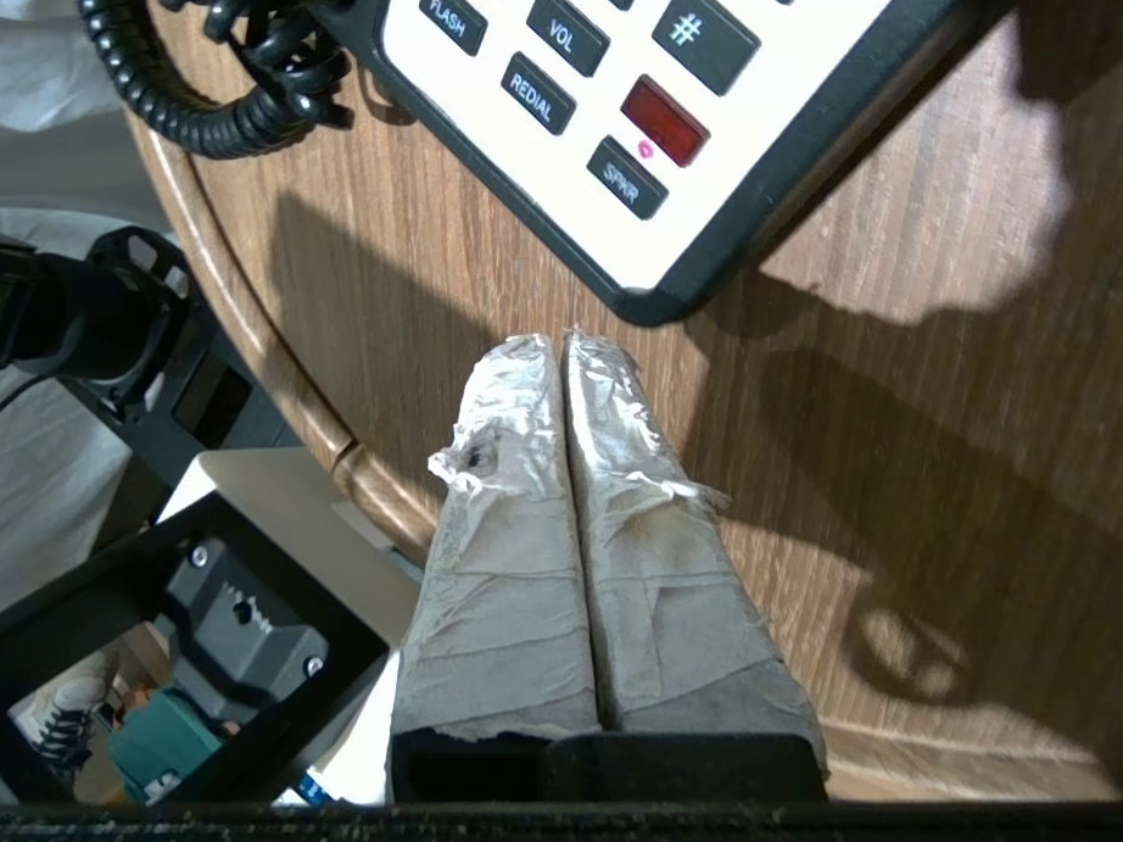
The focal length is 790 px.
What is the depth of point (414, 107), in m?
0.16
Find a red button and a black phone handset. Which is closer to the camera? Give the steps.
Red button: pixel (651, 109), depth: about 12.0 cm
Black phone handset: pixel (288, 51), depth: about 16.6 cm
Comparison: 12.0 < 16.6
Closer: red button
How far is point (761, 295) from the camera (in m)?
0.16
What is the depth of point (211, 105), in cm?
22.9
